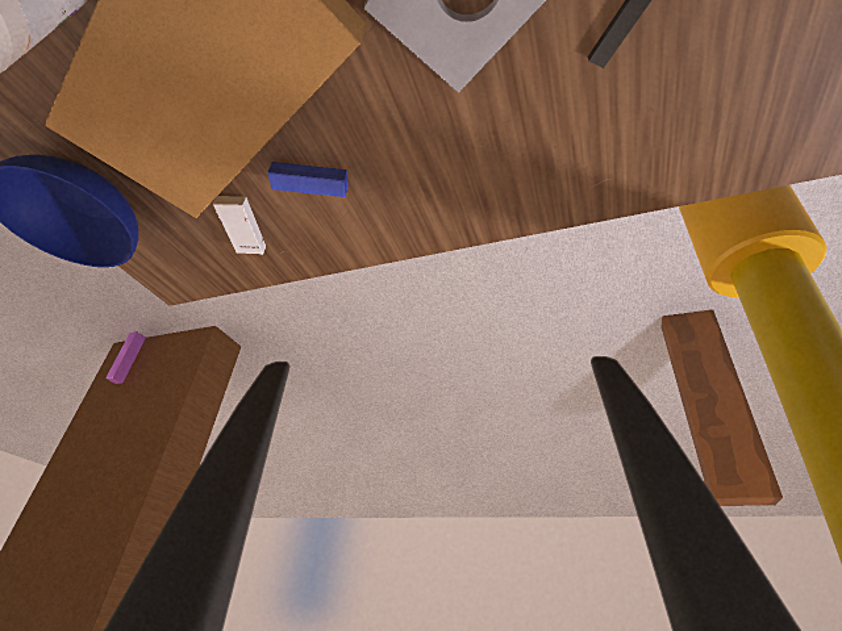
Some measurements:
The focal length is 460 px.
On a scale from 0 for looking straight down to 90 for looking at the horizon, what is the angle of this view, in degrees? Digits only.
55
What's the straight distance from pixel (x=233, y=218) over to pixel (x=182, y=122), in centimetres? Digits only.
11
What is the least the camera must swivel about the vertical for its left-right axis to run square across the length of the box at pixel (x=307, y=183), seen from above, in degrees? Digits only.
89
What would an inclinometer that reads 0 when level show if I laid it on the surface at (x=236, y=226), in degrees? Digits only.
0
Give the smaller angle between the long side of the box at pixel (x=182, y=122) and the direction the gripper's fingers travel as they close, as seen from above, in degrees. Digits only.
40
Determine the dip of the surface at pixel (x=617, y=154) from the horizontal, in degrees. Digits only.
0
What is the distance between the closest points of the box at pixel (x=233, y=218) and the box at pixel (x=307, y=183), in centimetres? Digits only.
4
